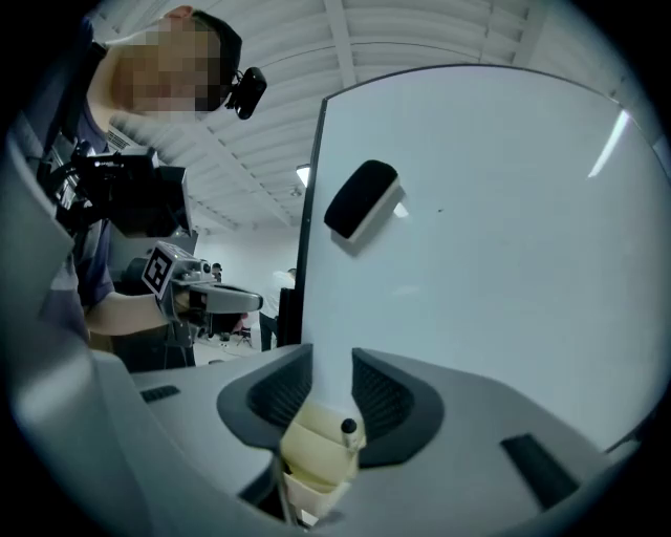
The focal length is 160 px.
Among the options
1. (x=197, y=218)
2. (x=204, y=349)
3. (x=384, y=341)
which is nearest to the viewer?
(x=384, y=341)

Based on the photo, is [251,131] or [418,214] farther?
[251,131]

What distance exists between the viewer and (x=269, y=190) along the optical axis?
8.855 feet

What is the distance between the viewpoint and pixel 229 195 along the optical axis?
274.2cm

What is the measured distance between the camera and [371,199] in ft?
0.614

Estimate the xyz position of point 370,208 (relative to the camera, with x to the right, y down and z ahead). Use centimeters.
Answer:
(4.5, -7.1, 18.9)

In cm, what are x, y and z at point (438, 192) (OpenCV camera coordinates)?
(12.7, -8.9, 16.2)

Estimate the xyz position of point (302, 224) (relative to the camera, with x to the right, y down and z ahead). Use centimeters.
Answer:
(-5.5, -6.9, 26.5)

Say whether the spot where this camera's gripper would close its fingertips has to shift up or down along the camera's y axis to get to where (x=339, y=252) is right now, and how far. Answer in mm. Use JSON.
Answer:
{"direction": "up", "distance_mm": 70}

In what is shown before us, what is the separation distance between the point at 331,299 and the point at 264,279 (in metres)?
3.784

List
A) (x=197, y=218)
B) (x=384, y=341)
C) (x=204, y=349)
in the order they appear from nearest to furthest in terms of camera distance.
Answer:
(x=384, y=341), (x=204, y=349), (x=197, y=218)

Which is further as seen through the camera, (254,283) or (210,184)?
(254,283)

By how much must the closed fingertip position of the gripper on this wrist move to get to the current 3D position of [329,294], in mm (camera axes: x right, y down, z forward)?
(1, -15, 99)

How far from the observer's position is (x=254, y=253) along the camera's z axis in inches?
149.70

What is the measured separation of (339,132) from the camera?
270mm

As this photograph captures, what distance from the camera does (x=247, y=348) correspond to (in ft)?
8.642

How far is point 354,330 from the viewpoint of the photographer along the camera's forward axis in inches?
7.07

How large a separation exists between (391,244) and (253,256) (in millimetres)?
4204

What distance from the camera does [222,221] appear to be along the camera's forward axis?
3.683 meters

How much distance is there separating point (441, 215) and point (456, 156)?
9.8 centimetres

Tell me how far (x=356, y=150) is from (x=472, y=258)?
24.0cm

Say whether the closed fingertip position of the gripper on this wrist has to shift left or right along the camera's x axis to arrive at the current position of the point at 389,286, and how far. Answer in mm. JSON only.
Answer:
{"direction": "right", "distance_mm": 69}

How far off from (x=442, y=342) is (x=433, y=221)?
0.132 meters

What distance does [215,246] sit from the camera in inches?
160.79

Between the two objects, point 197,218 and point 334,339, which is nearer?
point 334,339

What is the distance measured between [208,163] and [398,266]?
308.8cm

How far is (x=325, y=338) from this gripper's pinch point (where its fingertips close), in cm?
9.9
